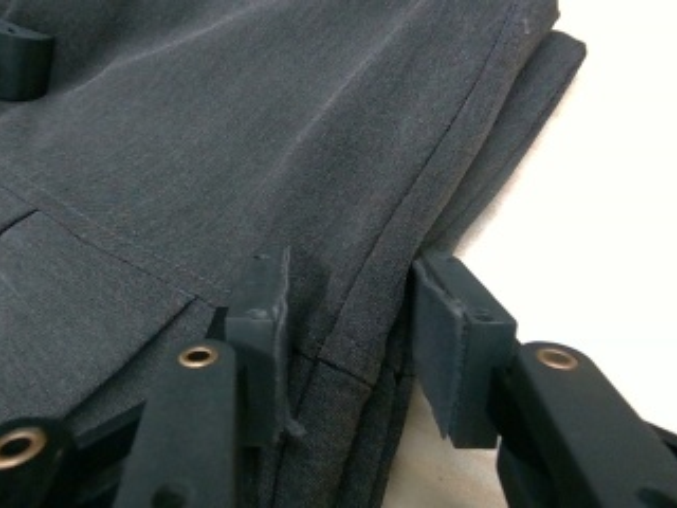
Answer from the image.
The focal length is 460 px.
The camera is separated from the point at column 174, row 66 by 15.9 centimeters.
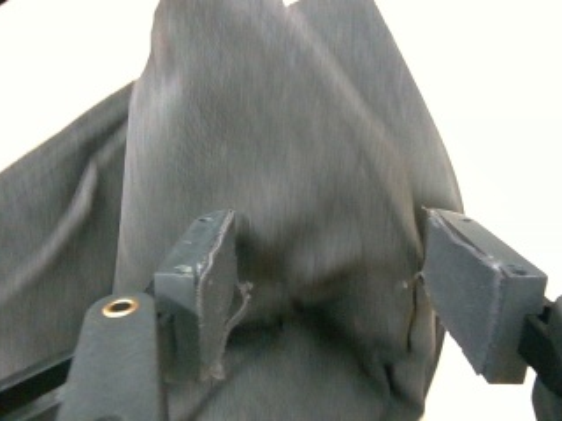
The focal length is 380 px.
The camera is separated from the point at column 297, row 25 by 12.6 centimeters.
